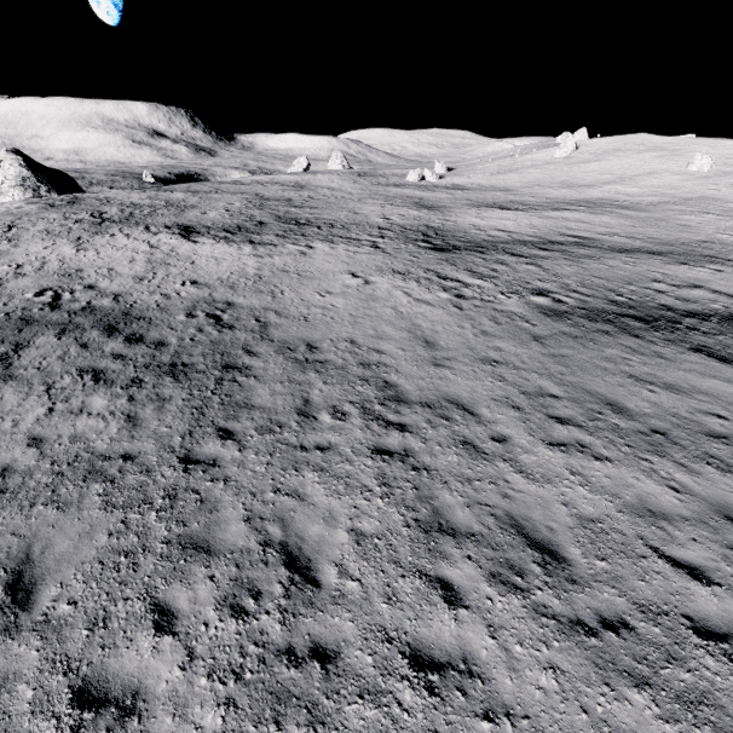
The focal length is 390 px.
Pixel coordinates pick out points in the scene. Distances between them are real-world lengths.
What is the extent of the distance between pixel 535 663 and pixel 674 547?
11.8 feet

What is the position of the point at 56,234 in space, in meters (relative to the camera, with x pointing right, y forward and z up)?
(-22.32, 27.84, 9.52)

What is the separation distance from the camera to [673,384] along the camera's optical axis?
11668 millimetres

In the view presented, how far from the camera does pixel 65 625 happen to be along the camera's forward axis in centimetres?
529

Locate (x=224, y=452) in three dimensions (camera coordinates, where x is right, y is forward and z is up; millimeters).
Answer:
(-3107, 8425, -1888)

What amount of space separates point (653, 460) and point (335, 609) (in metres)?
7.65

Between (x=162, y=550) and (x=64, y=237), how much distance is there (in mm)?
29720

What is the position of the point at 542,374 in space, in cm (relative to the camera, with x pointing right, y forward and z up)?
(542, 1195, -24)

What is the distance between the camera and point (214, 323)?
48.1 ft

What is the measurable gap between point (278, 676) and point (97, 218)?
40.5m

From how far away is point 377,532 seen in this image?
6767 millimetres

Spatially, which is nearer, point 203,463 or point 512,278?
point 203,463

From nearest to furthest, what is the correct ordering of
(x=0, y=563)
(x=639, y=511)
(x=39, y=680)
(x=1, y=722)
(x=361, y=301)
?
(x=1, y=722) → (x=39, y=680) → (x=0, y=563) → (x=639, y=511) → (x=361, y=301)

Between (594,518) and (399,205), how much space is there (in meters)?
46.9

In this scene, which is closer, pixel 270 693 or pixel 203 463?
pixel 270 693

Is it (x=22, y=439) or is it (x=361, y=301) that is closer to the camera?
(x=22, y=439)

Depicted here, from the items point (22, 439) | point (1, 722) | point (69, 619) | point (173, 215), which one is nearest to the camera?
point (1, 722)

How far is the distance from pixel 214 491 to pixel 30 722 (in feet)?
11.9

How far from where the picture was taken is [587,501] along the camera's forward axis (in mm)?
7542

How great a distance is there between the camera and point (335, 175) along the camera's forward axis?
78.8m

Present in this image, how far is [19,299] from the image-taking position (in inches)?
641

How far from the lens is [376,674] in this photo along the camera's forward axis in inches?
193

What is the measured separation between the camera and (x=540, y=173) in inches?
2746
